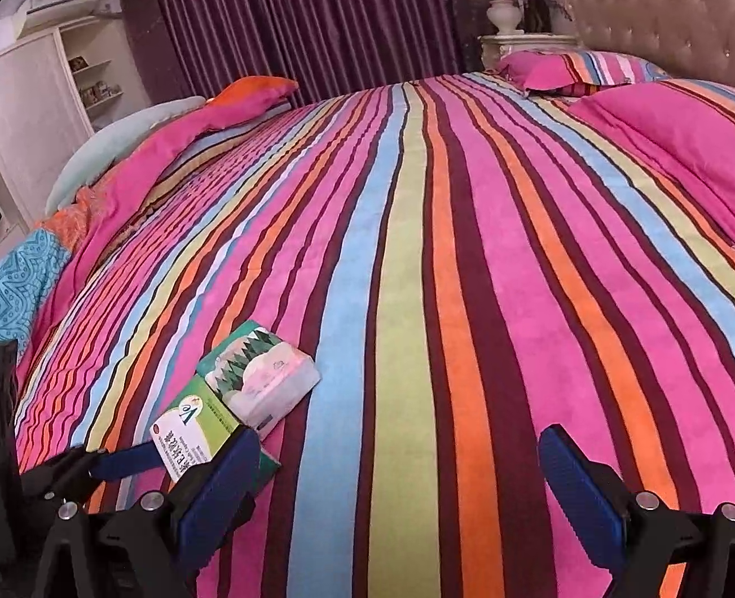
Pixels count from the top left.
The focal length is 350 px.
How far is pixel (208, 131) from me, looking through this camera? 803 mm
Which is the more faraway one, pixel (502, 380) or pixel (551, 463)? pixel (502, 380)
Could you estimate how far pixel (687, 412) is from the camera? 111 mm
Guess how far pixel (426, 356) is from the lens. 191 mm
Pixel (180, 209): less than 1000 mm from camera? yes
